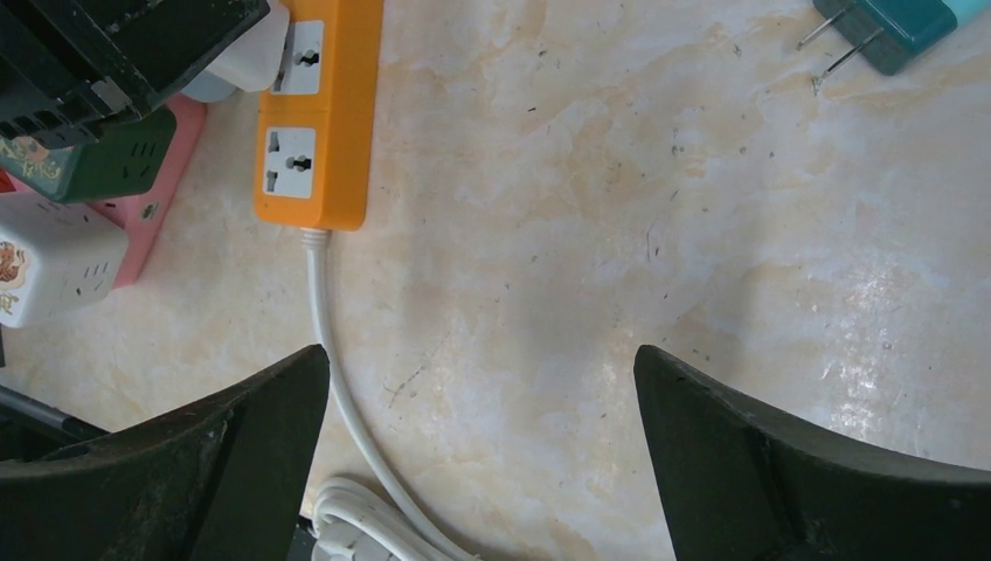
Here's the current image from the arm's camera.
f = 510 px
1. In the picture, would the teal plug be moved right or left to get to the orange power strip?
left
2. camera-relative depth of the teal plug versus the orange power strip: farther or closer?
closer
